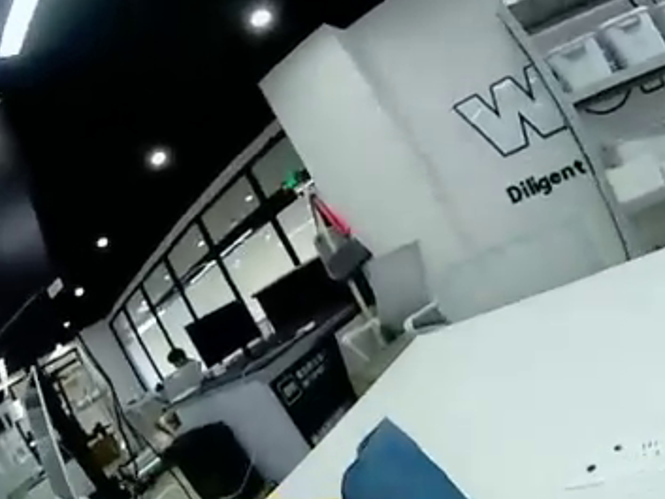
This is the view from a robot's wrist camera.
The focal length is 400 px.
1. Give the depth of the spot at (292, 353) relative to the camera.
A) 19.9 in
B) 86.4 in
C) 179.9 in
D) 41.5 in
B
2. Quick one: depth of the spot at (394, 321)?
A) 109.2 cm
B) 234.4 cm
B
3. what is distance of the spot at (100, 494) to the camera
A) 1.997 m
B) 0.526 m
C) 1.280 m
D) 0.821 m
B
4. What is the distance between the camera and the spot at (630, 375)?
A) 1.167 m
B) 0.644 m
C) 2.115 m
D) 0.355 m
D
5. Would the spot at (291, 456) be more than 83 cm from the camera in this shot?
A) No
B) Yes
B
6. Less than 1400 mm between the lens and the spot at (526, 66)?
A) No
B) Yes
A
